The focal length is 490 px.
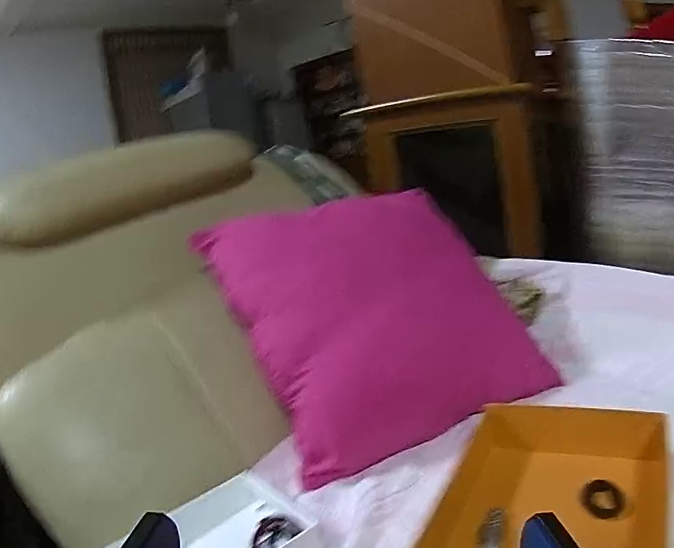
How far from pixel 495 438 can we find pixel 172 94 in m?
4.800

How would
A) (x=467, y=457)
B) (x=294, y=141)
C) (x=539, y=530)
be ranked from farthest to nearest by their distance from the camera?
(x=294, y=141)
(x=467, y=457)
(x=539, y=530)

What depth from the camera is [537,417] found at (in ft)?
1.523

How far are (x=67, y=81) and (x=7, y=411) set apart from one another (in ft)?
13.869

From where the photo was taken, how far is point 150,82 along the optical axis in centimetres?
434.7

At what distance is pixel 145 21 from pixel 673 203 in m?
4.828

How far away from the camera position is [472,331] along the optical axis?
601 mm

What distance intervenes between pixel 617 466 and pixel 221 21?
5.682m

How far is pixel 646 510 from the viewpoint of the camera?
1.132ft

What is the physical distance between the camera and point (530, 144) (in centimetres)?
98.7

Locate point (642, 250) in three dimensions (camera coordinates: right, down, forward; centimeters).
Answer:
(76.3, -10.0, 106.3)

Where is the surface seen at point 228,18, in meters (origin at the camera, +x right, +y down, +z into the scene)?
(-1.161, -2.880, 4.779)

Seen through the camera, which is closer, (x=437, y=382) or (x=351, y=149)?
(x=437, y=382)

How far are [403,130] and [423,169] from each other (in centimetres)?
10.8

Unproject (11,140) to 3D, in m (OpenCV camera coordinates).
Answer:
(-2.609, -1.256, 3.260)

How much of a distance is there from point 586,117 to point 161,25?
15.357 feet

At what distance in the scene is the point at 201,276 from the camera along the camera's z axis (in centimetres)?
67.8

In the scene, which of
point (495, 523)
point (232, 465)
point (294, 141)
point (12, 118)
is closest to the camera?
point (495, 523)

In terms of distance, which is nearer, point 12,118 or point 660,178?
point 660,178

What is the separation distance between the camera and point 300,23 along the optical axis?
5338 millimetres

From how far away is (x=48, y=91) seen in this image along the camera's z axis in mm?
3506

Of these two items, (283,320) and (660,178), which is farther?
(660,178)

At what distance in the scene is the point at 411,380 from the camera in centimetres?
53.6
